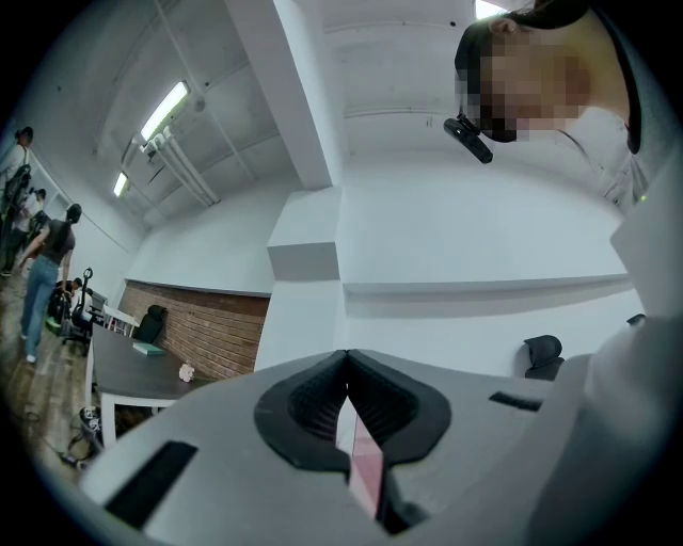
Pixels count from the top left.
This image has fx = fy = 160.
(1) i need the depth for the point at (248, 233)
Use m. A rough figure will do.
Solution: about 1.35 meters
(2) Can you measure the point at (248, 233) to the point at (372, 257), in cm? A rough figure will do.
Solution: about 118 centimeters
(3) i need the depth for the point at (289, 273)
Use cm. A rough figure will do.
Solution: about 89 centimeters
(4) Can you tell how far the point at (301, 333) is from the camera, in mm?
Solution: about 737 millimeters
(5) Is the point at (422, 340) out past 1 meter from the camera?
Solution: no
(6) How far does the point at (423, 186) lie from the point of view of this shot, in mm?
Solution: about 1136 millimeters
